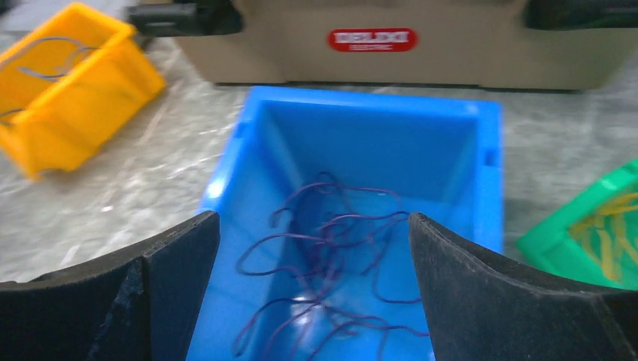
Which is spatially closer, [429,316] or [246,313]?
[429,316]

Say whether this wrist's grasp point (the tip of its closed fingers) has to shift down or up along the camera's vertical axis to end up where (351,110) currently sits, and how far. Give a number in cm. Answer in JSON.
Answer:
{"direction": "up", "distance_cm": 6.0}

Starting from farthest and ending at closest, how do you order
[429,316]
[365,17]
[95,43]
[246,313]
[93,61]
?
[95,43] > [93,61] > [365,17] > [246,313] > [429,316]

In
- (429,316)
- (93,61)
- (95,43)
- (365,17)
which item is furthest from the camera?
(95,43)

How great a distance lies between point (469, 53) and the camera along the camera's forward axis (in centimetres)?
27.8

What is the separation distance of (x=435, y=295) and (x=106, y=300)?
0.097 meters

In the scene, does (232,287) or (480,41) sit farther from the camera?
(480,41)

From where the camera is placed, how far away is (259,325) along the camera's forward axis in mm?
232

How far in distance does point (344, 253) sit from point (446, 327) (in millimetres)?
162

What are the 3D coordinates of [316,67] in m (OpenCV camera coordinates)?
(-0.009, -0.113, 0.329)

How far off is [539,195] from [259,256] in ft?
0.744

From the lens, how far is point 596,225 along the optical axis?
232mm

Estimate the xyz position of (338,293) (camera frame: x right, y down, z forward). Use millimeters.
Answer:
(10, 87, 249)

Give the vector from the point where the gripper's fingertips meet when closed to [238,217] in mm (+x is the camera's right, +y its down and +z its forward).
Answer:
(-47, 5, 49)

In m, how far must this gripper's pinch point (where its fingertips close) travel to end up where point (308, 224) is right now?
0.130

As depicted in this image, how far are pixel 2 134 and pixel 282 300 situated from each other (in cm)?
34.3

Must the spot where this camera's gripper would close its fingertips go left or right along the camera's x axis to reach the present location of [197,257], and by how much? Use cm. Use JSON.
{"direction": "left", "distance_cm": 4.2}

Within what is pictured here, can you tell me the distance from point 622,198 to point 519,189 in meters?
0.064

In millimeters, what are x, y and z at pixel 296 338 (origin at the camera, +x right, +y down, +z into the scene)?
(-21, 118, 239)

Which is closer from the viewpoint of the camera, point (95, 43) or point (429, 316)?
point (429, 316)

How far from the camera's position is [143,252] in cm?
9.3

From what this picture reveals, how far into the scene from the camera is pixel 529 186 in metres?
0.269

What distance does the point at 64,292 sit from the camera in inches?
2.42

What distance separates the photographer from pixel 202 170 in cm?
33.0

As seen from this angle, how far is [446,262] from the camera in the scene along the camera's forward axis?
10.2 centimetres

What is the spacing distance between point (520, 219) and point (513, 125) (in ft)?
0.305

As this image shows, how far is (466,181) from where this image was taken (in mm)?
192
